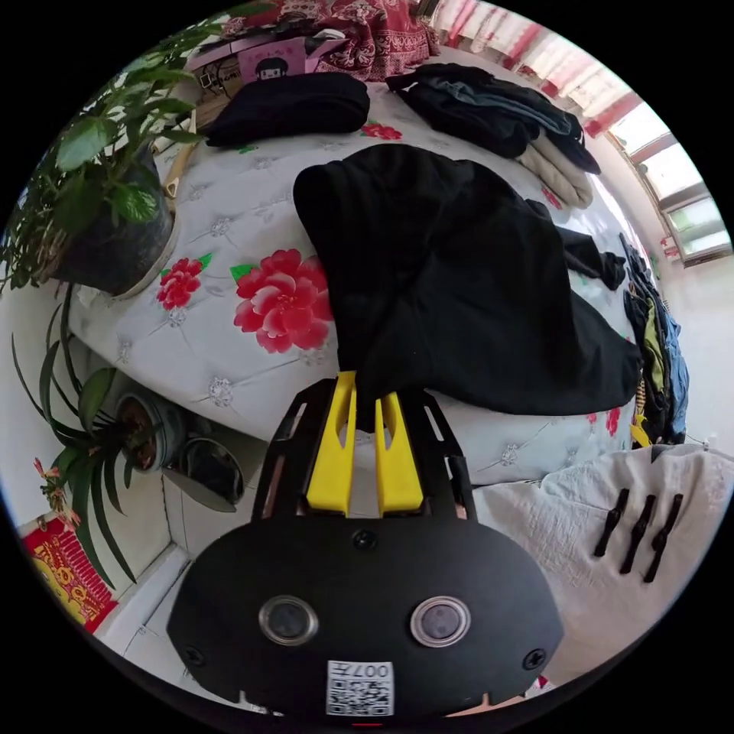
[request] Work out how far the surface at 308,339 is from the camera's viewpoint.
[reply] 200mm
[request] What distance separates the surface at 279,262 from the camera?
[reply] 201mm
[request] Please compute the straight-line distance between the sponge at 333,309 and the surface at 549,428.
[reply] not in view
